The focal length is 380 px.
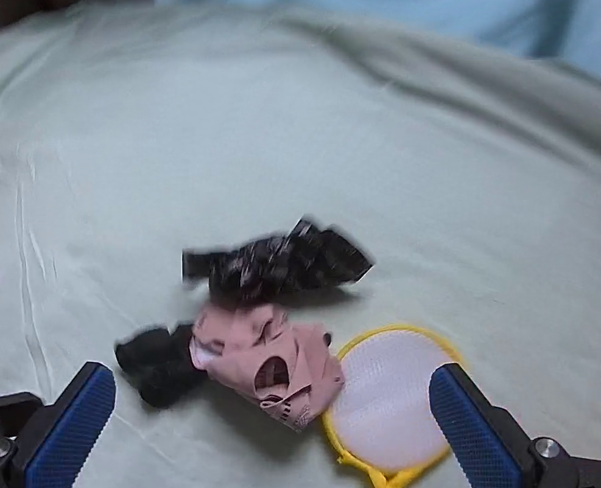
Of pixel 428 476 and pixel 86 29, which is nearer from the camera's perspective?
pixel 428 476

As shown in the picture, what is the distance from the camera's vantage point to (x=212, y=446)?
232 millimetres

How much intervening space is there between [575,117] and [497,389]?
0.364m

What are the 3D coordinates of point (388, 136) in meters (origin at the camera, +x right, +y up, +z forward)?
(0.096, 0.117, 0.387)

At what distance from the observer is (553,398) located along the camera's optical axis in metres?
0.229

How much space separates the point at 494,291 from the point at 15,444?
12.69 inches

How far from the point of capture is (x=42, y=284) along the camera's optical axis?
1.013 feet

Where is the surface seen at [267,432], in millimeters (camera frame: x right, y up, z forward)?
(-22, -132, 238)

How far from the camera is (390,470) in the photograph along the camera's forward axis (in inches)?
8.21

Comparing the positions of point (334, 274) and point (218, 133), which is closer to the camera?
point (334, 274)

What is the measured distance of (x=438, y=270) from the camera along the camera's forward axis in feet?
0.979

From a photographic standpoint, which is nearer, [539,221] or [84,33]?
[539,221]

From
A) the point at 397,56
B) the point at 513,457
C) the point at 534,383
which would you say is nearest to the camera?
the point at 513,457

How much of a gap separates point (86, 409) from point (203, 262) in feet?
0.642

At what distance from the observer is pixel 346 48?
18.67 inches

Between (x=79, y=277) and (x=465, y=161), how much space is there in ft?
1.338

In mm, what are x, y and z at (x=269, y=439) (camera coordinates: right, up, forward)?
(-20, -137, 235)

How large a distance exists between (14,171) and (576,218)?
70.9cm

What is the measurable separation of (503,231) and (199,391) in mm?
298

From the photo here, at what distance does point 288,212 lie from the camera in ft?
1.111

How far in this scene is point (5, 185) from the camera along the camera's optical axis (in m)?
0.399

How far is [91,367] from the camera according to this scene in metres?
0.096

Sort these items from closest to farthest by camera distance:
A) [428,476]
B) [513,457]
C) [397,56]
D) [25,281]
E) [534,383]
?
[513,457]
[428,476]
[534,383]
[25,281]
[397,56]
